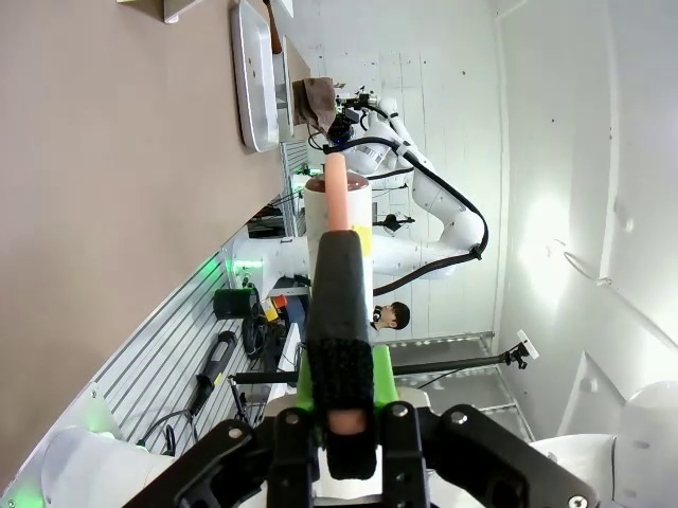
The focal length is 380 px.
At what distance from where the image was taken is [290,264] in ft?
3.51

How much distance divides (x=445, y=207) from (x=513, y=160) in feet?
10.47

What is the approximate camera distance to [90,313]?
28.5 cm

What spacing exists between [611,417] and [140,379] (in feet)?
9.22

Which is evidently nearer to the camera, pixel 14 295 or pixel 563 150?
pixel 14 295

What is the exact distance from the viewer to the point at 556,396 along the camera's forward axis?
2.92m

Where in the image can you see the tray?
(249, 75)

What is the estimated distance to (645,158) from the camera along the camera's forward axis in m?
1.72

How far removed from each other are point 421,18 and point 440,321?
3.60m

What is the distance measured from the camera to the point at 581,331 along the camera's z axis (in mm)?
2588

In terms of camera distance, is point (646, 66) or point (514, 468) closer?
point (514, 468)

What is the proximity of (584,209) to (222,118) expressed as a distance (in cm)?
276.9

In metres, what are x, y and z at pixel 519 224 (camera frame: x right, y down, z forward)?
(1.846, -0.516, 3.774)

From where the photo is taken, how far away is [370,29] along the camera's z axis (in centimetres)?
355.6

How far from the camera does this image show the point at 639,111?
169.6cm

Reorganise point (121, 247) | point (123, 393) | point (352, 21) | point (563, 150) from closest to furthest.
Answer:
point (121, 247), point (123, 393), point (563, 150), point (352, 21)

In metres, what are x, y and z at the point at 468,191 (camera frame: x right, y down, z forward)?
(1.375, -0.925, 4.082)

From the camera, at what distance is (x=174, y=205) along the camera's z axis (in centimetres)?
45.8
